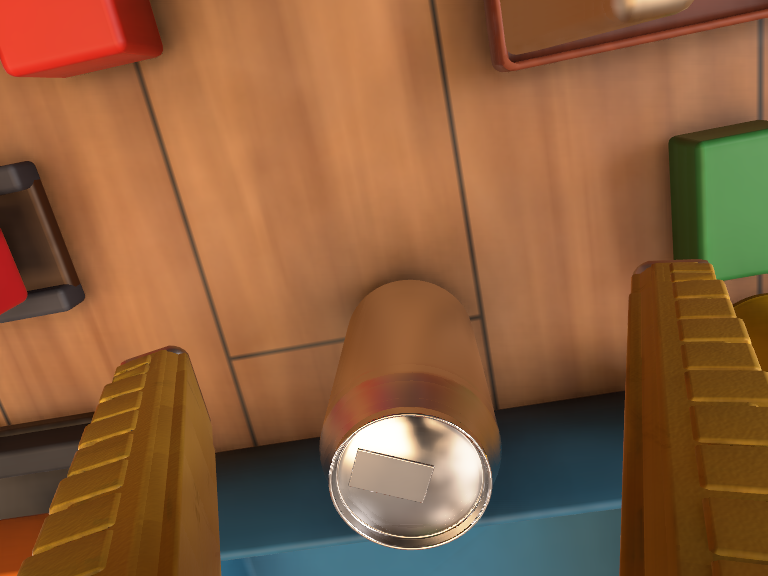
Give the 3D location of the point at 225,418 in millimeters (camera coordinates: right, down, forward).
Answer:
(-84, 69, 313)

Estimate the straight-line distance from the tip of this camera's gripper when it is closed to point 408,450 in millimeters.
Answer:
33

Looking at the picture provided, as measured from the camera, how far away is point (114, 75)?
0.26 metres

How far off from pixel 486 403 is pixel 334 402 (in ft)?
0.16

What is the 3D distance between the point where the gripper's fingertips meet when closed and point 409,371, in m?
0.02

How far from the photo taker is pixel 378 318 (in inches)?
9.18

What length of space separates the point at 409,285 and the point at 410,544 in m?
0.11

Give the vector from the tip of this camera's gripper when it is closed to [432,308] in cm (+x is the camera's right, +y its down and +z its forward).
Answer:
(1.3, -0.9, 7.2)

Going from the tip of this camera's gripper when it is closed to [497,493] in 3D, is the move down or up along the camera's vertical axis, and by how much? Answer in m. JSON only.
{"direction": "down", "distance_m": 0.067}

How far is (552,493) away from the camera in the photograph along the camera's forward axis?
0.23 meters

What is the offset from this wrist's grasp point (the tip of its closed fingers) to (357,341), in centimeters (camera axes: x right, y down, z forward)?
(-1.7, 0.3, 5.7)

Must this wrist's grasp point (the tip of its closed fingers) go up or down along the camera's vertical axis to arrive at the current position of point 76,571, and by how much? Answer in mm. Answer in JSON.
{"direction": "down", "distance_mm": 22}

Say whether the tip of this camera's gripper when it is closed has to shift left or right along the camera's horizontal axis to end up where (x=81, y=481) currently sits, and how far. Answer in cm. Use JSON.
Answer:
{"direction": "left", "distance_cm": 6.1}

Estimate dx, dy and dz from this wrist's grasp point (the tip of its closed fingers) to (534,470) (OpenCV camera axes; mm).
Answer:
(57, 60, 83)

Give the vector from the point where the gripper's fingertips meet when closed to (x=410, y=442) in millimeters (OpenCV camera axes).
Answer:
(1, 29, 10)

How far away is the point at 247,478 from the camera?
28.7 cm

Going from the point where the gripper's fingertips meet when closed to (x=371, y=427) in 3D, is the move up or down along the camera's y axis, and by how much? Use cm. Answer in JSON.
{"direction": "down", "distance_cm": 2.4}

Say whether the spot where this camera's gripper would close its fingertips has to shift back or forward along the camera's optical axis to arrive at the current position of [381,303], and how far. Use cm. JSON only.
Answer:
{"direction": "forward", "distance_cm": 8.1}

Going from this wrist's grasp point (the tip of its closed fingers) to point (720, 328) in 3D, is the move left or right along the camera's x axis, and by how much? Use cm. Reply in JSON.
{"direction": "right", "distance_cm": 5.6}
